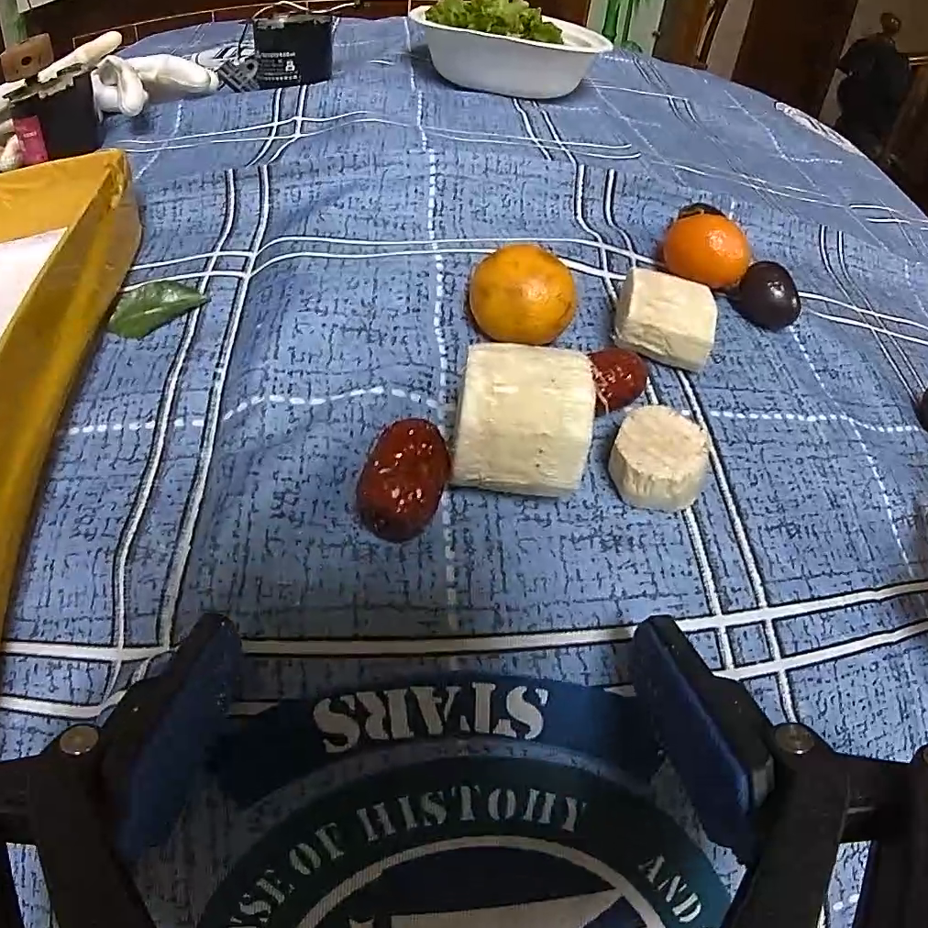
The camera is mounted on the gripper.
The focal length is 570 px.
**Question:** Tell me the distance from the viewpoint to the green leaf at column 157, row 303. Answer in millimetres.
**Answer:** Approximately 176 millimetres

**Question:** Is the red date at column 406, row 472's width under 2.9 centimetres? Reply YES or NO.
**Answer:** YES

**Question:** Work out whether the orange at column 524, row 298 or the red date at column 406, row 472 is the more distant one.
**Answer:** The orange

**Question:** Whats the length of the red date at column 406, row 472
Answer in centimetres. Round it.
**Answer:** Approximately 3 centimetres

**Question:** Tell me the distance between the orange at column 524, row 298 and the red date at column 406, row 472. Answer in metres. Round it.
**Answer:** Approximately 0.07 metres

